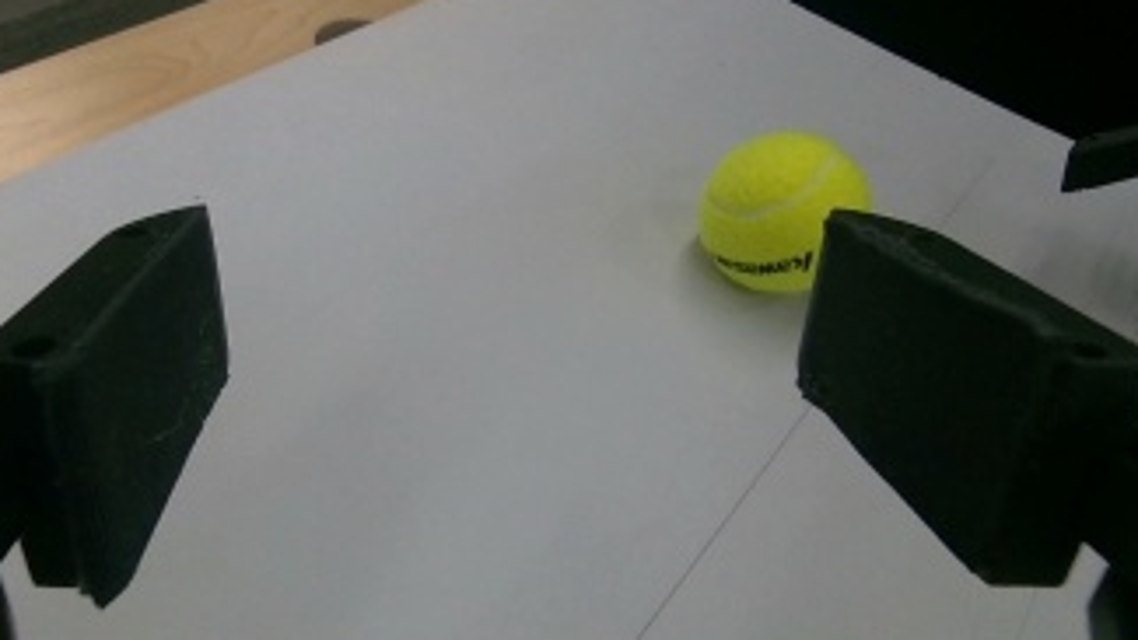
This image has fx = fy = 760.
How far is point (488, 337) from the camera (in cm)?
29.5
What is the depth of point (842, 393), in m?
0.096
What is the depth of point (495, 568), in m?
0.238
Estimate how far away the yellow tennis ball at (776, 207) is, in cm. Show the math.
True size ≈ 6.4 cm
Endpoints: (726, 274), (828, 141)
Size in the image = √((828 - 726)² + (274 - 141)²) = 168 px
Distance from the camera = focal length × true size / size in the image = 760 × 6.4 / 168 = 29.0 cm
